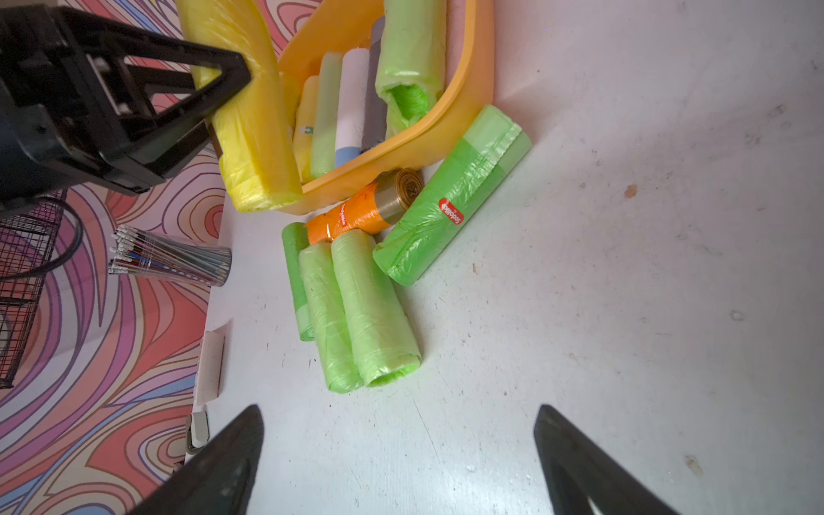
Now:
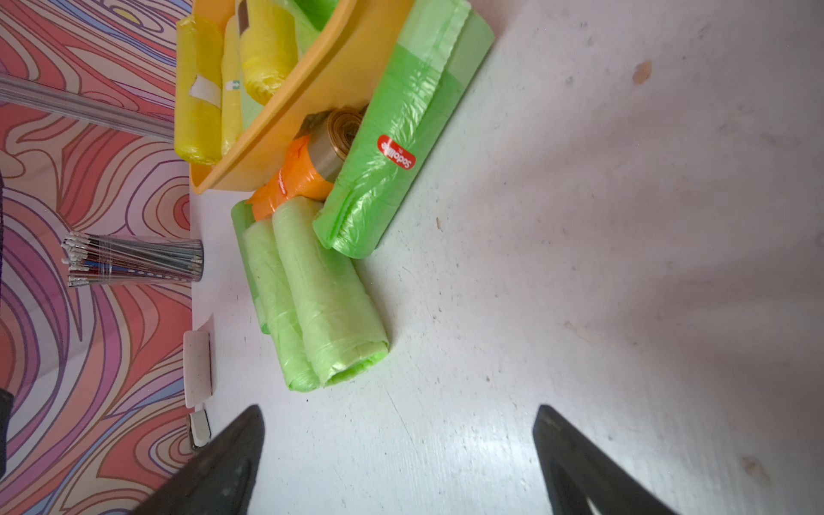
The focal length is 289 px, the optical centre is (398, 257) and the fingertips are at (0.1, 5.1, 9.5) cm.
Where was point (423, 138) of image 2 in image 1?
[472, 204]
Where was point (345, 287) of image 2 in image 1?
[391, 307]
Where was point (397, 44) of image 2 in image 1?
[462, 139]
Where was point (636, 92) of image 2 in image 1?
[626, 203]
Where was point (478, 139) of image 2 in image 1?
[512, 211]
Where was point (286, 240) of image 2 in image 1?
[344, 263]
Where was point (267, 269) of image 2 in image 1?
[320, 284]
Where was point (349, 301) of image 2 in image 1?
[394, 318]
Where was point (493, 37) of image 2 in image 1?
[530, 145]
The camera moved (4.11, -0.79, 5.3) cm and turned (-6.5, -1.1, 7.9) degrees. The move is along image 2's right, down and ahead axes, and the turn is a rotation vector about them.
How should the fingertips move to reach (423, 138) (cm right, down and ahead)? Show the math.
In image 1: (472, 204)
Lens distortion: small
With the camera's turn undone = (472, 204) rotated by (6.5, 1.1, -7.9) degrees = (470, 158)
Disparity in x = 470 - 423 = 47 px
Pixels from centre = 470 - 398 = 72 px
Depth = (focal length * move right - pixels from centre * move ahead) / disparity = (289 * 4.11 - 72 * 5.3) / 47 = (1187.79 - 381.6) / 47 = 806.19 / 47 = 17.2 cm
Right of the camera ~ 1.5 cm
Down from the camera ~ -6.6 cm
Offset = (right, down, depth) - fingertips = (1.5, -6.6, 17.2) - (0.1, 5.1, 9.5) = (1.4, -11.7, 7.7) cm
Between the fingers? no
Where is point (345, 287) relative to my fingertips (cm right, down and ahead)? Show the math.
In image 1: (391, 307)
Lens distortion: small
With the camera's turn undone = (391, 307) rotated by (6.5, 1.1, -7.9) degrees = (401, 274)
Disparity in x = 401 - 345 = 56 px
Pixels from centre = 401 - 398 = 3 px
Depth = (focal length * move right - pixels from centre * move ahead) / disparity = (289 * 4.11 - 3 * 5.3) / 56 = (1187.79 - 15.9) / 56 = 1171.89 / 56 = 20.9 cm
Right of the camera ~ -3.8 cm
Down from the camera ~ 2.0 cm
Offset = (right, down, depth) - fingertips = (-3.8, 2.0, 20.9) - (0.1, 5.1, 9.5) = (-3.9, -3.1, 11.4) cm
Between the fingers? no
